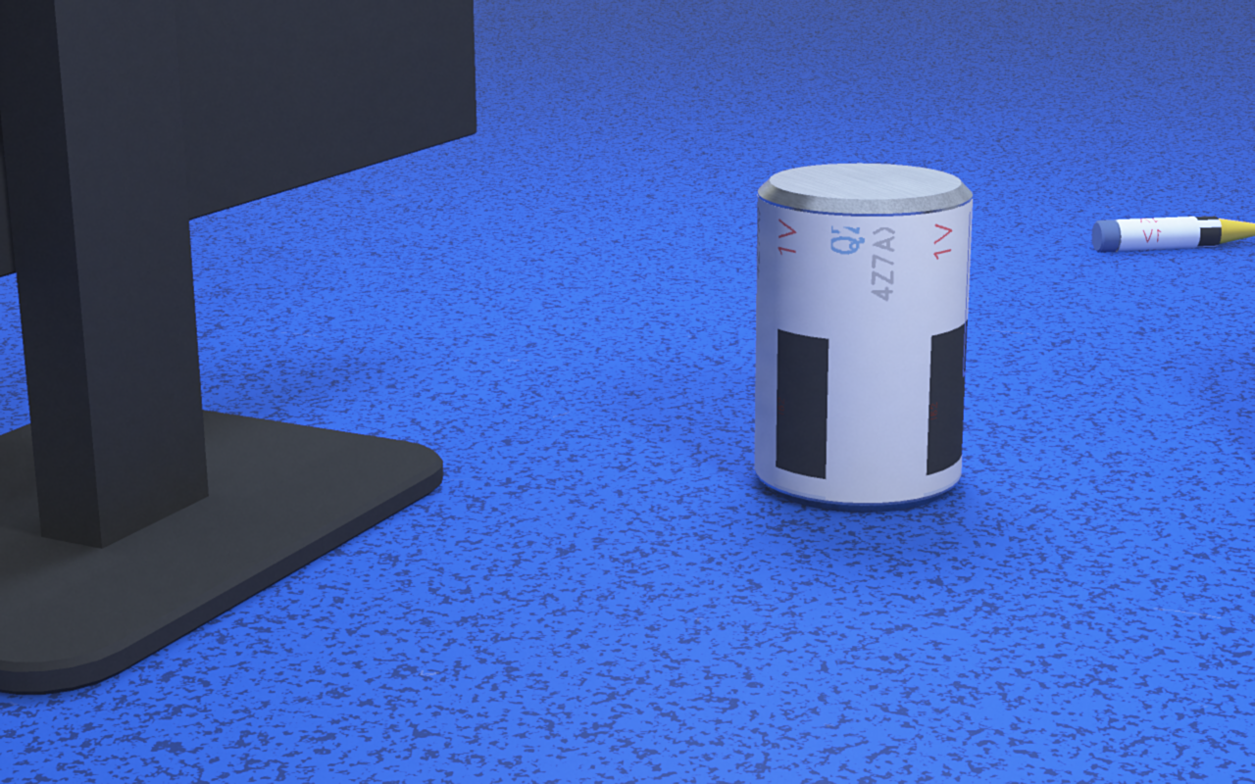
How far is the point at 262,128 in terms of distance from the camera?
29.34 inches

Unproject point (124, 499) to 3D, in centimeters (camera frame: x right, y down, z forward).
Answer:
(-16.2, 3.5, 65.9)

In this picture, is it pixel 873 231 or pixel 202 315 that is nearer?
pixel 873 231

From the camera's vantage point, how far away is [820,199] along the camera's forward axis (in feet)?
2.23

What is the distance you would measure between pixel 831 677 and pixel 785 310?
0.16 meters

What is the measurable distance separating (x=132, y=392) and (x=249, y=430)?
0.378 feet

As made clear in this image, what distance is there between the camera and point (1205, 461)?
0.76 meters

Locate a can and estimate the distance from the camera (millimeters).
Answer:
(861, 334), 685 millimeters

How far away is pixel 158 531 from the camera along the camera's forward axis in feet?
2.19

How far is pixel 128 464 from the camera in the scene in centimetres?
65.9

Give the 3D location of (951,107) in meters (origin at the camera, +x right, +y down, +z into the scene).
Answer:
(0.249, -0.219, 1.570)

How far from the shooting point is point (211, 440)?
0.76 meters

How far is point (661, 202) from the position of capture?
1.23 m

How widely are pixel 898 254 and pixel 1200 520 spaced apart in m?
0.14

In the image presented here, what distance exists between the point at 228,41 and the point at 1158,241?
559 millimetres

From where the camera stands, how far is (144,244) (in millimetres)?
652

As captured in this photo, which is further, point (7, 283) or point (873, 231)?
point (7, 283)

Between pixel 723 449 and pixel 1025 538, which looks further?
pixel 723 449
